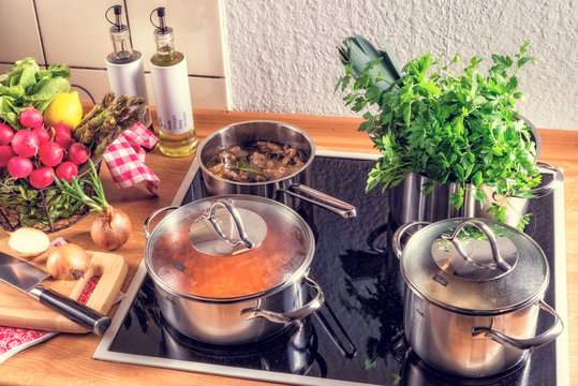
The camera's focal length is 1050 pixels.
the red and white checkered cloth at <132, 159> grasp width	0.1 metres
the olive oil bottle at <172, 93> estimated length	0.3 metres
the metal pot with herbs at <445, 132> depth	1.5 metres
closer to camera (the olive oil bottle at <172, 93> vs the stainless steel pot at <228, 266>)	the stainless steel pot
